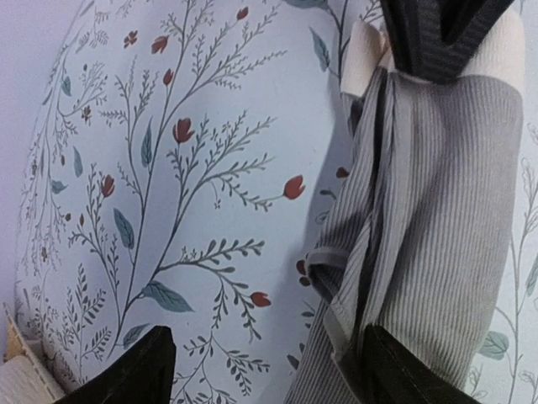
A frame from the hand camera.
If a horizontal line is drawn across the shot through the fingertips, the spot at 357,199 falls above it.
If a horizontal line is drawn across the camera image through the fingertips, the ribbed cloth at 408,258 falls above it.
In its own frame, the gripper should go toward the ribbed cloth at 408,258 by 5 centimetres to the right and 3 centimetres up.
